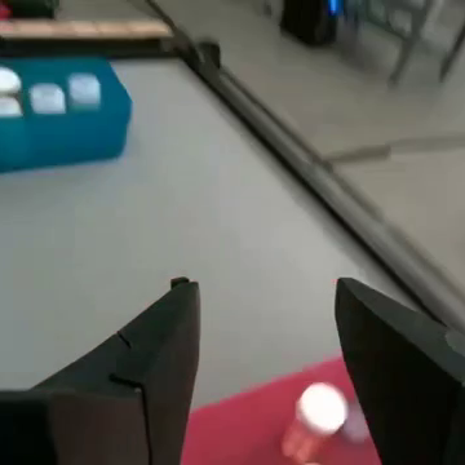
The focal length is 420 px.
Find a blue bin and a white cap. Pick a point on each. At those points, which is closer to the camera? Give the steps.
Blue bin: pixel (35, 141), depth: about 42.1 cm
White cap: pixel (322, 402), depth: about 24.7 cm
Compare the depths: 24.7 < 42.1
Closer: white cap
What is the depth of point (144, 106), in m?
0.562
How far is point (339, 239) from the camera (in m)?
0.442
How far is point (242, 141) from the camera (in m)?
0.541
